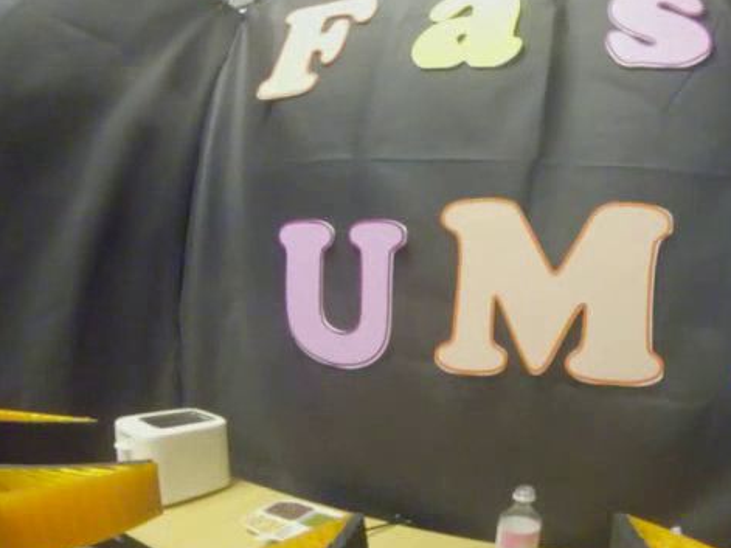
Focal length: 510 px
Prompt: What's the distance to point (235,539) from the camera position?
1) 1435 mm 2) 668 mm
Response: 2

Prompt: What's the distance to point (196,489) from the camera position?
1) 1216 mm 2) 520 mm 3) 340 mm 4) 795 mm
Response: 4

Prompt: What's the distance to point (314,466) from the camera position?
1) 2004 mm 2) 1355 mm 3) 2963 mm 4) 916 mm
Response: 4

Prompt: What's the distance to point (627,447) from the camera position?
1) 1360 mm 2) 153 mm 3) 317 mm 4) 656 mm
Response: 4

